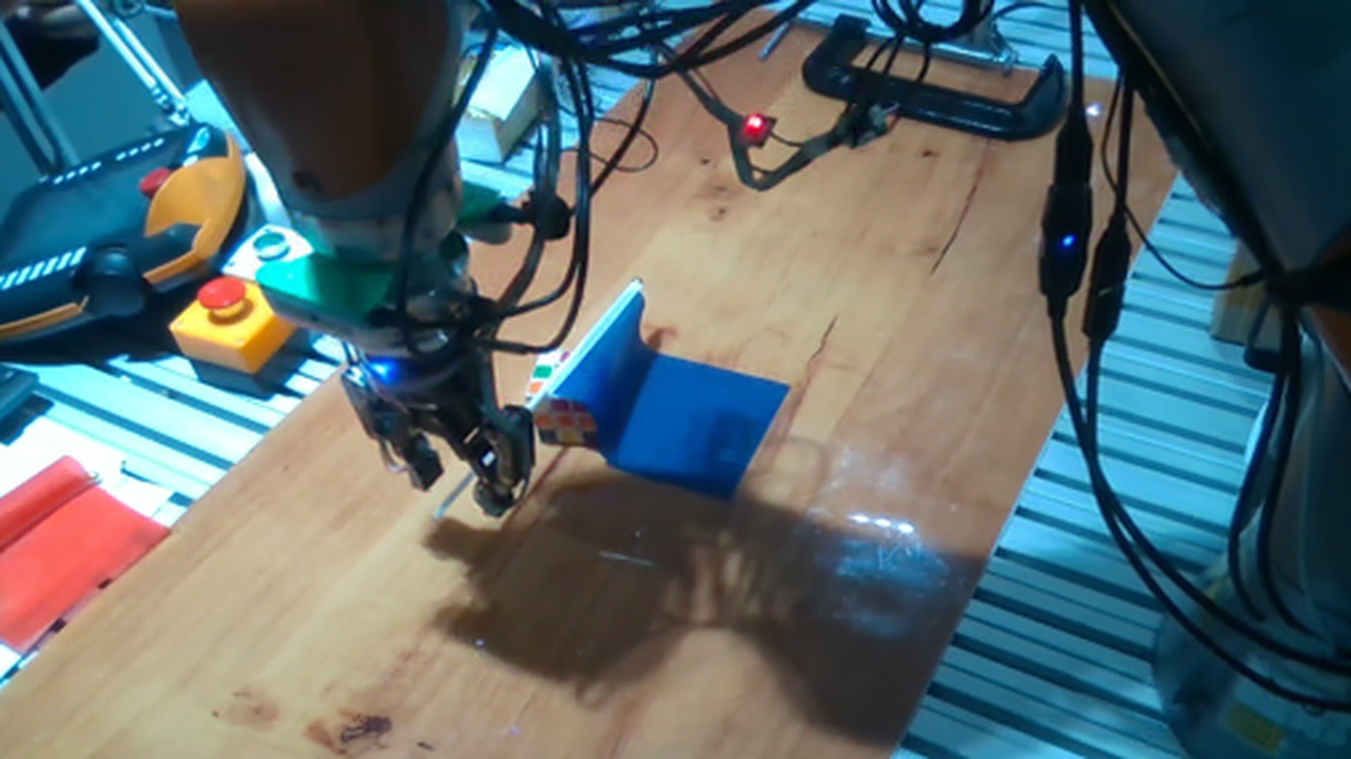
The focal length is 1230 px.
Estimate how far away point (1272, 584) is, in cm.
69.7
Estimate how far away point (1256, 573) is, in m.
0.709
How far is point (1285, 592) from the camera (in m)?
0.690
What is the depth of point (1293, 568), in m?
0.683
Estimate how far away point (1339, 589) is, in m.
0.665
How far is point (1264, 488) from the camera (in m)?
0.710
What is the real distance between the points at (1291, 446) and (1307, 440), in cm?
1.1
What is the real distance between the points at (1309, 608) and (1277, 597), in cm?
2.1
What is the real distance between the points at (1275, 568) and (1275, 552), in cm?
0.9
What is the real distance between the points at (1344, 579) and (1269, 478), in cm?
7.4
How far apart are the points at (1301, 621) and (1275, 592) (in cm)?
2.1
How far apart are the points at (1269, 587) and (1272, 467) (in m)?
0.069
